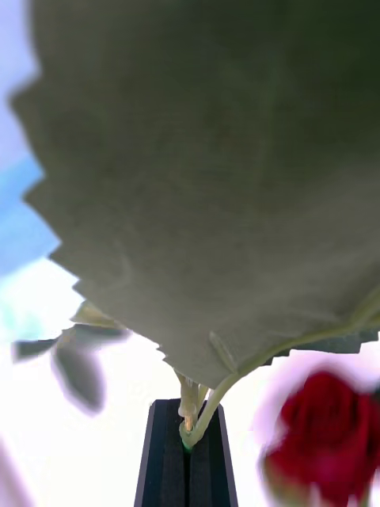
Question: How wide is the broad dark leaf located at (x=83, y=379) from the gripper's point of view? Roughly is fine.
Answer: about 35mm

Question: Could you estimate how far the broad dark leaf located at (x=83, y=379) is from the camera? Roughly is fine.
Answer: about 271mm

